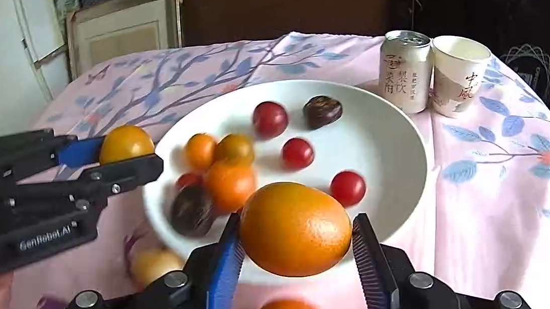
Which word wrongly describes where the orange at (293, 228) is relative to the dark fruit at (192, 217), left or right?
left
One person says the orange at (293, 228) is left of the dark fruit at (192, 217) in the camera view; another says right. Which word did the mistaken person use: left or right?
left
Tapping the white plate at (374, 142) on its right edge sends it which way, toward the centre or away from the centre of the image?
toward the centre
